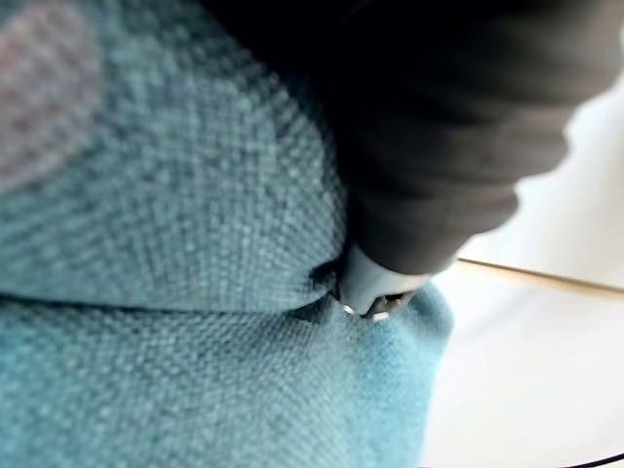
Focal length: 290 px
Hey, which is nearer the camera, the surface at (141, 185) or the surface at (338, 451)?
surface at (141, 185)

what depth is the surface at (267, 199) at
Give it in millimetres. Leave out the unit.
65

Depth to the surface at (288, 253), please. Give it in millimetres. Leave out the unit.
73

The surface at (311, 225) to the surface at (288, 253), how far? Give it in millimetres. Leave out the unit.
9

